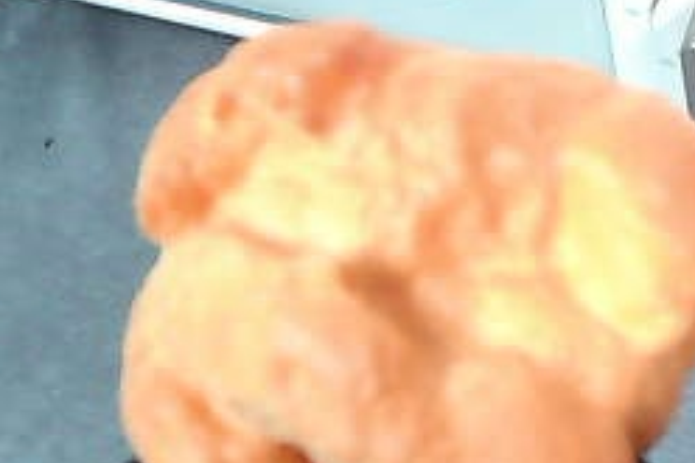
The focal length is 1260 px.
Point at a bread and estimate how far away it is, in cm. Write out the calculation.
Pixel: (441, 279)
Edges: (124, 418), (638, 461)
Size in the image = √((638 - 124)² + (461 - 418)²) = 516 px
Real size ≈ 4.1 cm
Depth = focal length × real size / size in the image = 1260 × 4.1 / 516 = 10.0 cm
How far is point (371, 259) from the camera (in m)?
0.10
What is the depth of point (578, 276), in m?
0.10
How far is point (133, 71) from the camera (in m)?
0.46
